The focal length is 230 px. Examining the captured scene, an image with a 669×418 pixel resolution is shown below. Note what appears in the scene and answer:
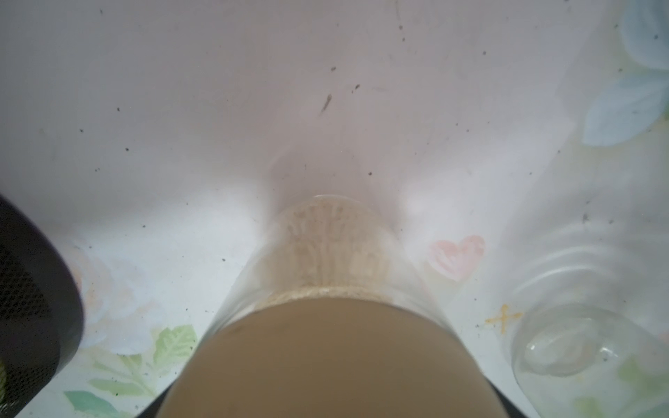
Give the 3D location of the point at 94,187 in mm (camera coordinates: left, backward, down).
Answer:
(145, -144, -18)

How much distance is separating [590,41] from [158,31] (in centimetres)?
21.6

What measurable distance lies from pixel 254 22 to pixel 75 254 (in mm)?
184

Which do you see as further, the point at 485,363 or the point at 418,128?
the point at 485,363

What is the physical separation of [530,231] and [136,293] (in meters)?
0.278

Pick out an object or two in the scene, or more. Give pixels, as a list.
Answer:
- beige lid (326,361)

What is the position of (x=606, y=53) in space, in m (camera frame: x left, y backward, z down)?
(-0.141, -0.119, -0.078)

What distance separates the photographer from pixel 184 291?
0.171m

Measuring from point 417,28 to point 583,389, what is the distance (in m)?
0.306

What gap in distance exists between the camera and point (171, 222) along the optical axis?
15.2cm

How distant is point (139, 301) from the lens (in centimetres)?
17.4

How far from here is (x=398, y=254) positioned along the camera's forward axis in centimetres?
15.7

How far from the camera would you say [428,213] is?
0.489 feet

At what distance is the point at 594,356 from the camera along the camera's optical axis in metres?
0.191

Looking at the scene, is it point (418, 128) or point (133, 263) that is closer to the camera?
point (418, 128)

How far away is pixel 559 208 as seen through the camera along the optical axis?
0.147 meters

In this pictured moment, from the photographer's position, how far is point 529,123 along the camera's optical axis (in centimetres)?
13.0
